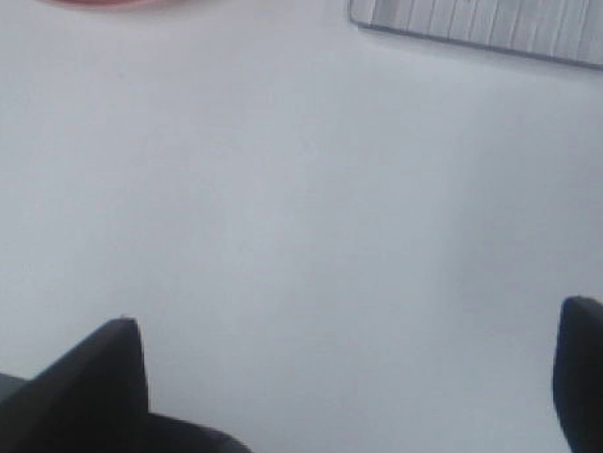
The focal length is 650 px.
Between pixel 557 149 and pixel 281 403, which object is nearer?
pixel 557 149

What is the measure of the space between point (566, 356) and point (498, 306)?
0.784 feet

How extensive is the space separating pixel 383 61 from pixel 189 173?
12.5cm

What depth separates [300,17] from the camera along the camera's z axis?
359mm

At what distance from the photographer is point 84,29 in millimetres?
380

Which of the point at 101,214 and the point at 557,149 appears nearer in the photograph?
the point at 557,149

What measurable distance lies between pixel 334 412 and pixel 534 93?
201 millimetres

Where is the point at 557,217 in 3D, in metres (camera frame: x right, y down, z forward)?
(0.134, -0.005, 0.338)

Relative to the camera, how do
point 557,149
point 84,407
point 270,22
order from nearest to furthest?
point 84,407, point 557,149, point 270,22

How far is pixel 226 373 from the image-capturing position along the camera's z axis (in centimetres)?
37.2

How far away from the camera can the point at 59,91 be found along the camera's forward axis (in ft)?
1.262

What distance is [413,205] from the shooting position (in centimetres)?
35.1

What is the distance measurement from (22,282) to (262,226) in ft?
0.472

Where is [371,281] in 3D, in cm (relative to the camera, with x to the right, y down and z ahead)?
(3.8, 3.0, 35.6)

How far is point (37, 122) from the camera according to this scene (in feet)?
1.272

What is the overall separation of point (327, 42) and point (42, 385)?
29.3 cm

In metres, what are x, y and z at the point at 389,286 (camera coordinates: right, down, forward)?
(0.048, 0.033, 0.354)

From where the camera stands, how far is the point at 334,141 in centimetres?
35.8

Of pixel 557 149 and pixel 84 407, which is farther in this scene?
pixel 557 149

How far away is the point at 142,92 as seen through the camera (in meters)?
0.376

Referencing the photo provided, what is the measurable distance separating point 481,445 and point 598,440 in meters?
0.260

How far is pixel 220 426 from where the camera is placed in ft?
1.224

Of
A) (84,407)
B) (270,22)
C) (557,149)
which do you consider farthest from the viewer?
(270,22)
